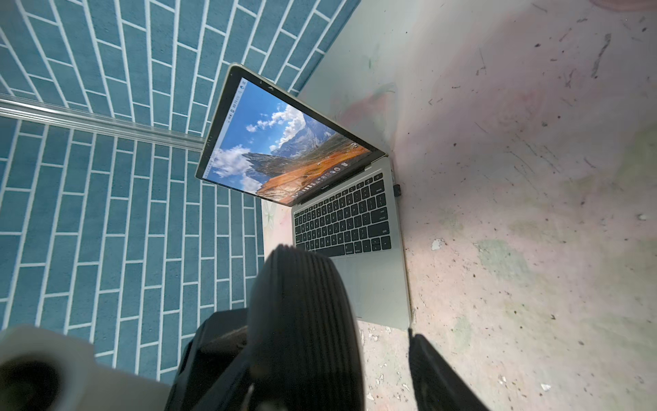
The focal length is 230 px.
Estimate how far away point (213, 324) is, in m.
0.123
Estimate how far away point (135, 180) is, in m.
0.622
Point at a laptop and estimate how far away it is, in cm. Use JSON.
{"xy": [279, 153], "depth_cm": 33.5}
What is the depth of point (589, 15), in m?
0.177
